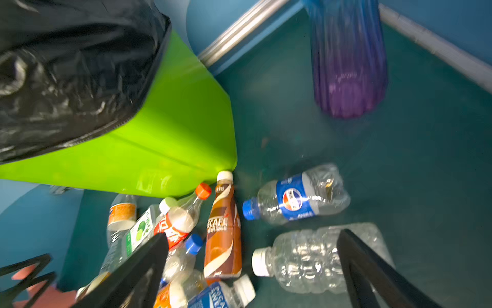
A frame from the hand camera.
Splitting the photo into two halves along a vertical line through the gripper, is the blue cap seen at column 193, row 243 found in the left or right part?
Left.

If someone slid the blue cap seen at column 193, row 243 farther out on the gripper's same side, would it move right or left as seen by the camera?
Left.

